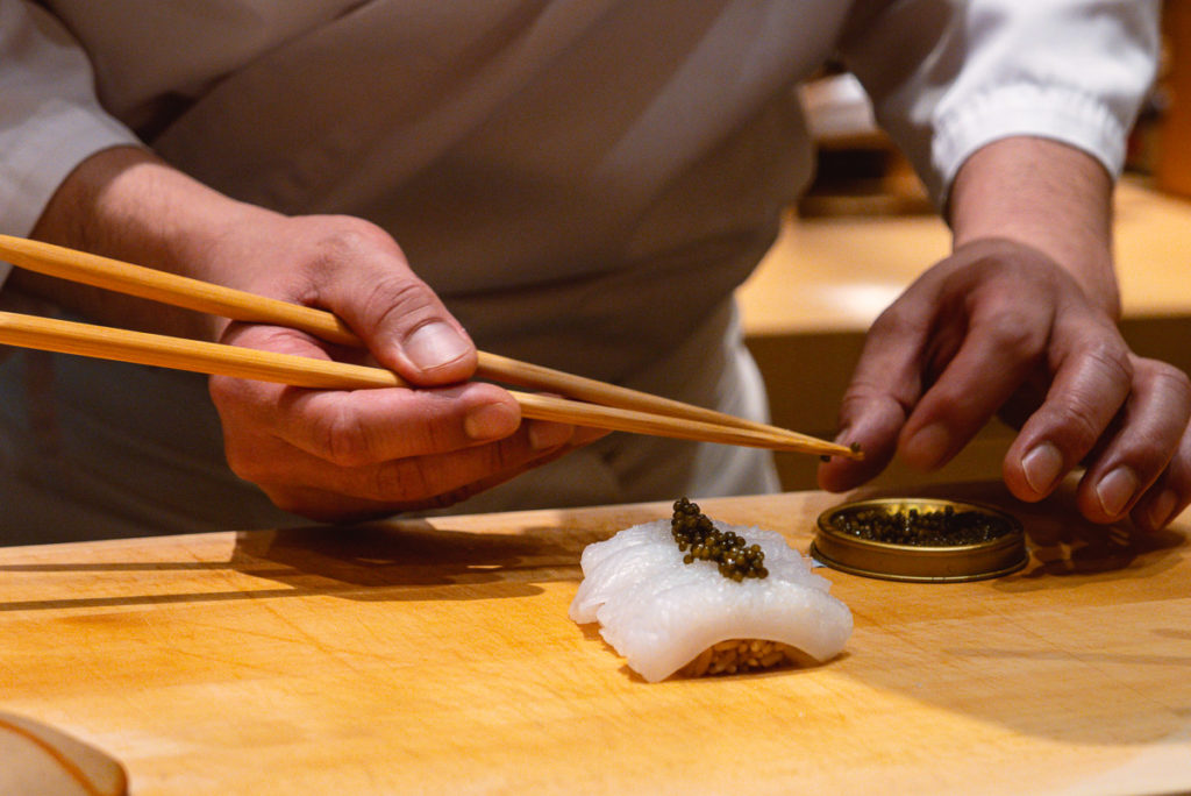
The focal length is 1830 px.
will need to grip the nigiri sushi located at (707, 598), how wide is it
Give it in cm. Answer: The breadth of the nigiri sushi located at (707, 598) is about 4 centimeters.
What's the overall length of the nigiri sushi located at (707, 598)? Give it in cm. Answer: Lengthwise, the nigiri sushi located at (707, 598) comes in at around 7 centimeters.
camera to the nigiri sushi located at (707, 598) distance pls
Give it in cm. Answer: The nigiri sushi located at (707, 598) sits 47 centimeters from the camera.
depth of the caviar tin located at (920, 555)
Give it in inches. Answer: The caviar tin located at (920, 555) has a depth from the camera of 21 inches.
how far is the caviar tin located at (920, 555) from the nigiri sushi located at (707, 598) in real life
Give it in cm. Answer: The vector from the nigiri sushi located at (707, 598) to the caviar tin located at (920, 555) has a length of 8 centimeters.
